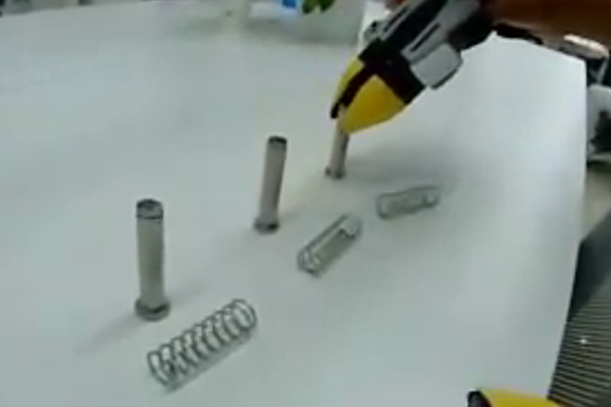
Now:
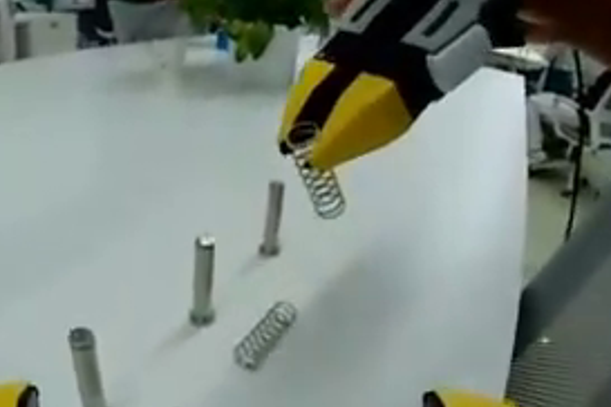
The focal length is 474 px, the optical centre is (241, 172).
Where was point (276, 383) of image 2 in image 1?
[337, 292]
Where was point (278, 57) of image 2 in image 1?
[345, 11]
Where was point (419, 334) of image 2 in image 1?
[482, 262]
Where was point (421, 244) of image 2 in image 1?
[484, 185]
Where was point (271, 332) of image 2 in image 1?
[336, 242]
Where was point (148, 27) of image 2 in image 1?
out of view
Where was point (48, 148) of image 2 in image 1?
[114, 76]
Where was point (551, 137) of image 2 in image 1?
out of view
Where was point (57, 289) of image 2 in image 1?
[119, 191]
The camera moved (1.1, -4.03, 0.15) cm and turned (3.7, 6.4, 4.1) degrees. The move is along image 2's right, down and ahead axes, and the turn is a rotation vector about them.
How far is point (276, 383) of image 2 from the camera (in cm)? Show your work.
In image 1: (337, 292)
Lens distortion: too large to triangulate
Depth by eye ≈ 24.1 cm
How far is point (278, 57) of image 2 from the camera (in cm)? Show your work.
In image 1: (345, 11)
Lens distortion: too large to triangulate
Depth by eye ≈ 90.8 cm
